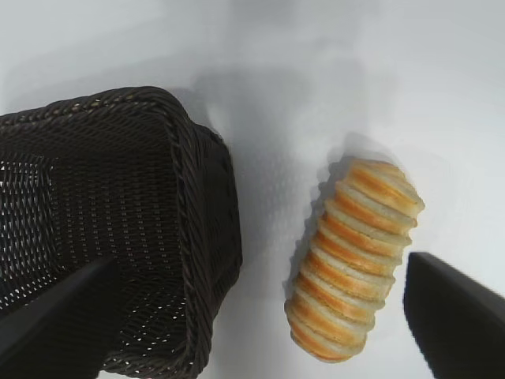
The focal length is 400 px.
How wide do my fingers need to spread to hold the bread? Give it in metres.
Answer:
0.058 m
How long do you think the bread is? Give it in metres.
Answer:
0.138 m
